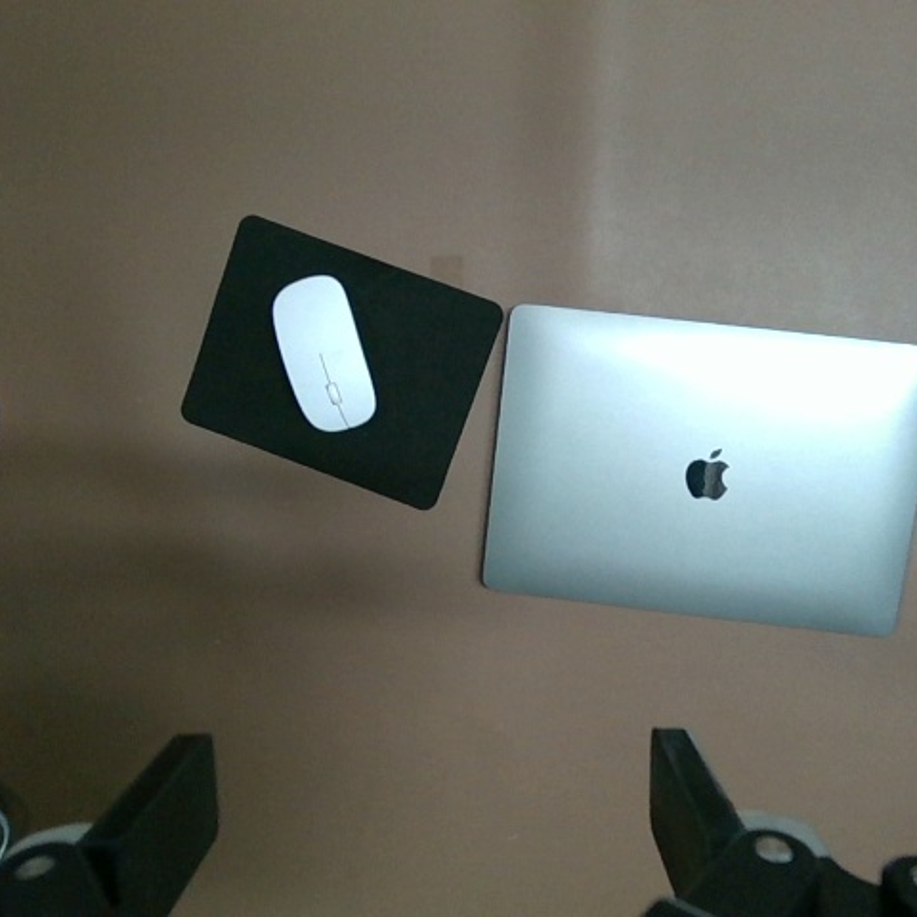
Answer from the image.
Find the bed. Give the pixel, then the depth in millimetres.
not in view
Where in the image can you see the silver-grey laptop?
(707, 469)
